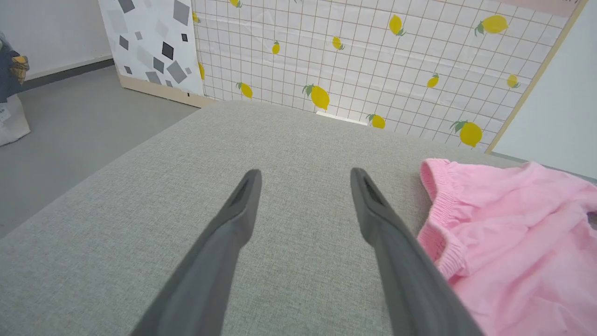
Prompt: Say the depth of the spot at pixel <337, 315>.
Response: The estimated depth of the spot at pixel <337, 315> from the camera is 17 centimetres.

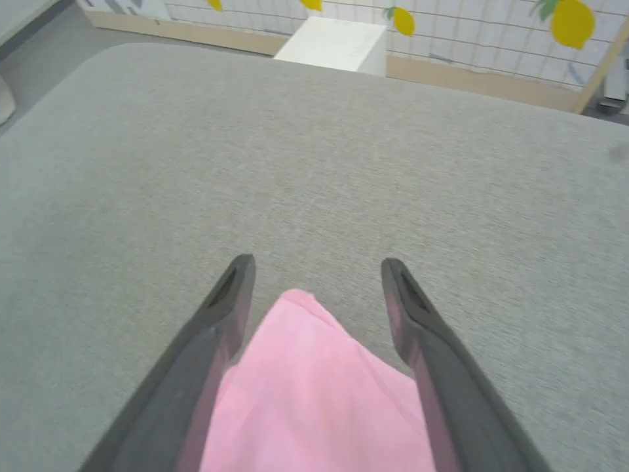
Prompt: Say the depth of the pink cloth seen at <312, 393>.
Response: The estimated depth of the pink cloth seen at <312, 393> from the camera is 19 centimetres.

